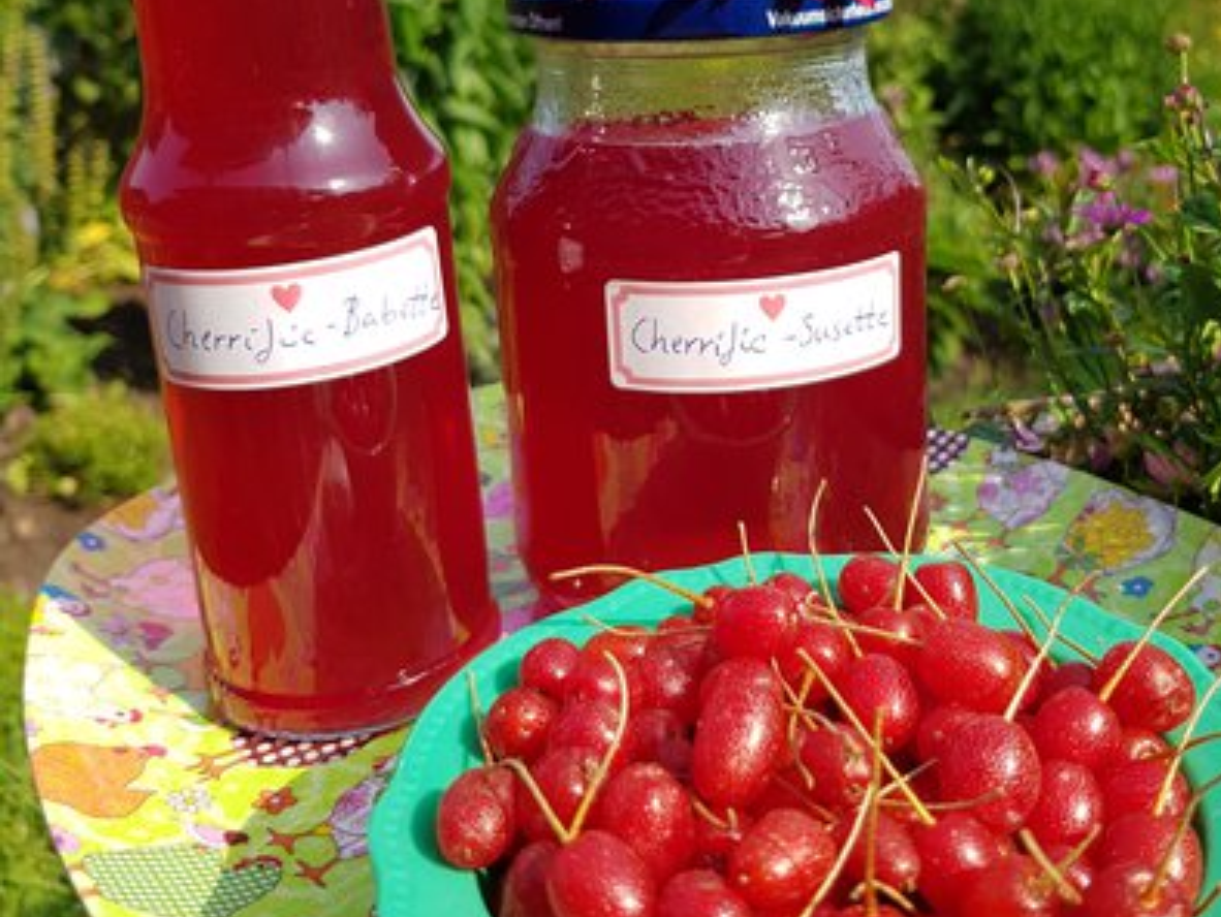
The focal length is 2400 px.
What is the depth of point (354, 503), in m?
0.470
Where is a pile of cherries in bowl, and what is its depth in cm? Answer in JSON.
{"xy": [835, 822], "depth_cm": 37.9}
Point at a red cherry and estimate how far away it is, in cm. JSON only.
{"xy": [739, 735], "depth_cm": 38.6}
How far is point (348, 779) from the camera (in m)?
0.482
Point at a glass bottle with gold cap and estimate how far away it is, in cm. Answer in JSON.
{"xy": [289, 230], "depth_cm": 45.0}
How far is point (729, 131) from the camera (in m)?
0.465
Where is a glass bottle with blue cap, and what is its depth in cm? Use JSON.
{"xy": [705, 280], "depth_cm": 46.4}
